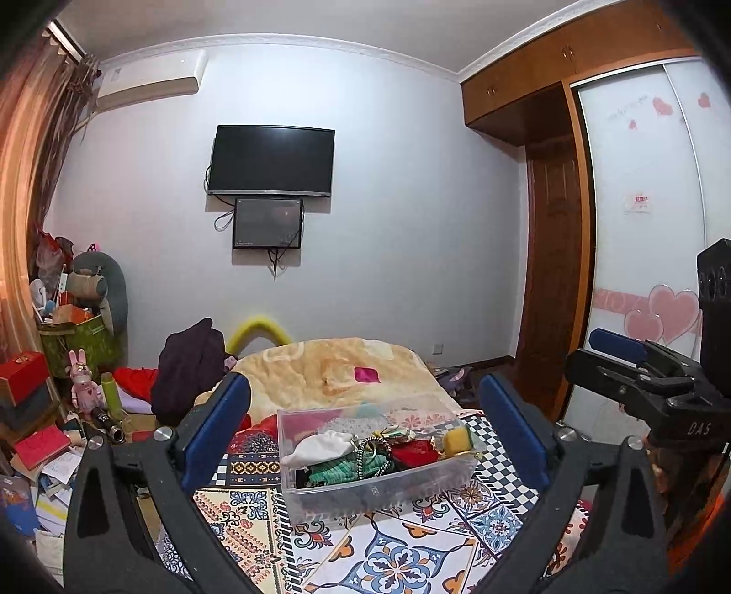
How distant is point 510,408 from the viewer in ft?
0.292

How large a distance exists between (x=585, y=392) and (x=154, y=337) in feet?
8.319

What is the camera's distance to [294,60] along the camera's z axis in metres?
1.387

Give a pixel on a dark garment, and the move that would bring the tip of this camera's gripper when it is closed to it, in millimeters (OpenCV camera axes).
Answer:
(188, 366), offset (-596, 204, 651)

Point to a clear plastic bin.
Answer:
(320, 496)

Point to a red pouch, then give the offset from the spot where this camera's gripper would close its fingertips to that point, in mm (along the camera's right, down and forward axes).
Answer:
(414, 455), offset (59, 161, 170)

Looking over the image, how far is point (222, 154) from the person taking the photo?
132.4cm

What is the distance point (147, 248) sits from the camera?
4.283 ft

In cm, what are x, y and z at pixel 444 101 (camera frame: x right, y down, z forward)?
(62.4, -154.6, 179.8)

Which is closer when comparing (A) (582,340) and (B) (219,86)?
(A) (582,340)

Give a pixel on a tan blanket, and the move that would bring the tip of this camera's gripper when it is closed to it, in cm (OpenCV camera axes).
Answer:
[338,370], offset (-9.1, 21.8, 78.0)

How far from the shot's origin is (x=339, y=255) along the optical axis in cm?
172.8

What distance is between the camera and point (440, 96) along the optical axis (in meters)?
1.779

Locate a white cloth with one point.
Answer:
(320, 447)

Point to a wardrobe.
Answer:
(640,229)

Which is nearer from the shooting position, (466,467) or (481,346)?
(466,467)

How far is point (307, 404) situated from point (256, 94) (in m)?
1.794

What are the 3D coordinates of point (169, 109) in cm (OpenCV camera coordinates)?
(-127.9, -120.4, 117.7)

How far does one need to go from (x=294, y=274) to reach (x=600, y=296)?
1.716m

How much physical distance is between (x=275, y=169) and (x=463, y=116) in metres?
1.572

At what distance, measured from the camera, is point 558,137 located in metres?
1.654

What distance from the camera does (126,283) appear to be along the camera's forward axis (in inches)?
50.18

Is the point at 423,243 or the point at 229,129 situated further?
the point at 423,243
